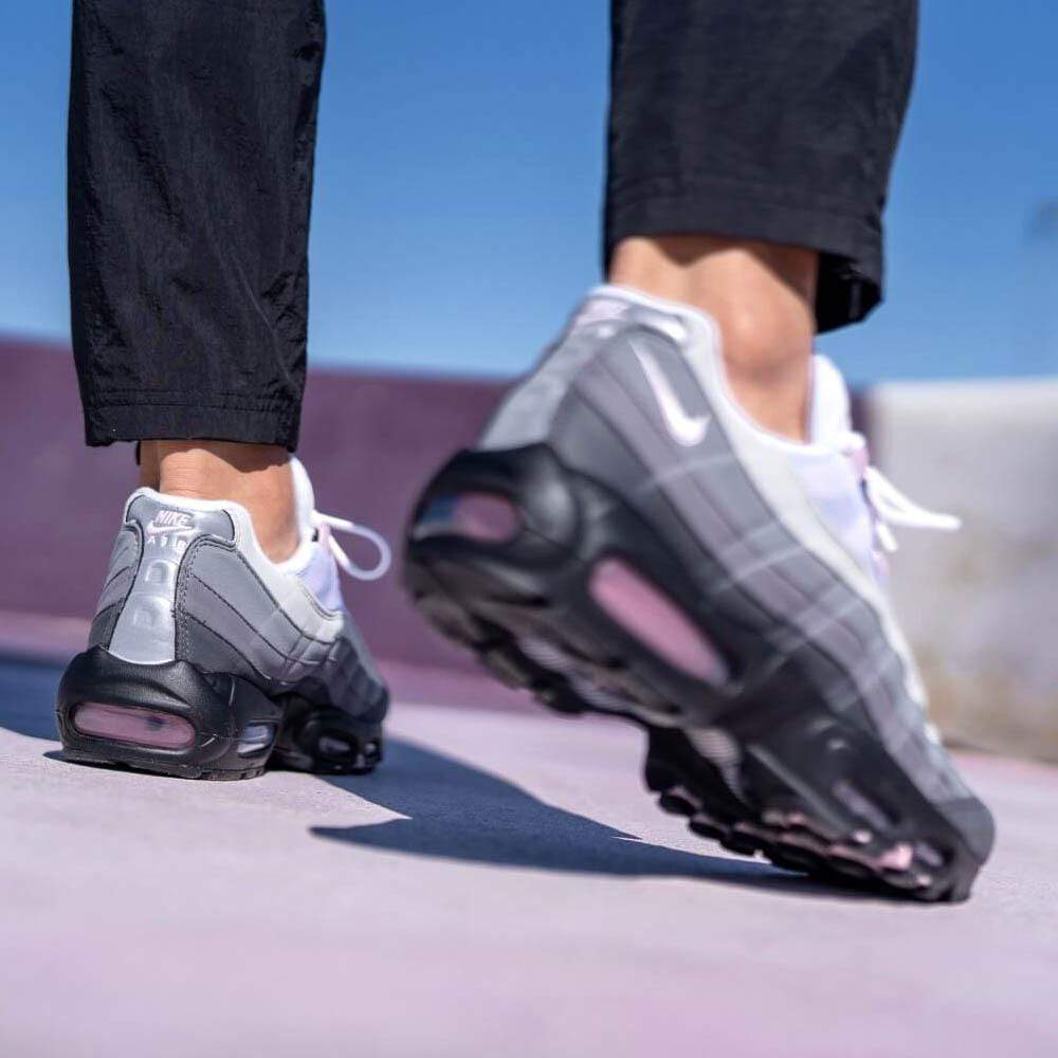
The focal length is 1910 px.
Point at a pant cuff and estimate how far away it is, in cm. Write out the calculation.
Location: (766, 225)
Edge pixels: (612, 189), (880, 270)
Size in pixels = √((880 − 612)² + (270 − 189)²) = 280 px
Physical size ≈ 10.1 cm
Distance from the camera = focal length × physical size / size in pixels = 1910 × 10.1 / 280 = 68.9 cm
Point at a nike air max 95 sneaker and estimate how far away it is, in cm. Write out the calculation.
Location: (703, 596)
Edge pixels: (516, 388), (965, 896)
Size in pixels = √((965 − 516)² + (896 − 388)²) = 678 px
Physical size ≈ 24.1 cm
Distance from the camera = focal length × physical size / size in pixels = 1910 × 24.1 / 678 = 67.9 cm
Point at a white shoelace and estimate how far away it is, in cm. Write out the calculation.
Location: (890, 497)
Edge pixels: (839, 441), (940, 531)
Size in pixels = √((940 − 839)² + (531 − 441)²) = 135 px
Physical size ≈ 5.5 cm
Distance from the camera = focal length × physical size / size in pixels = 1910 × 5.5 / 135 = 77.8 cm
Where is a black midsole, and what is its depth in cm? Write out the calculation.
Location: (166, 697)
Edge pixels: (58, 695), (276, 731)
Size in pixels = √((276 − 58)² + (731 − 695)²) = 221 px
Physical size ≈ 9.9 cm
Distance from the camera = focal length × physical size / size in pixels = 1910 × 9.9 / 221 = 85.6 cm
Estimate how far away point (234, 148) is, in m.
0.91
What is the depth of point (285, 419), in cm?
91.7
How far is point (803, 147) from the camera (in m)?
0.68
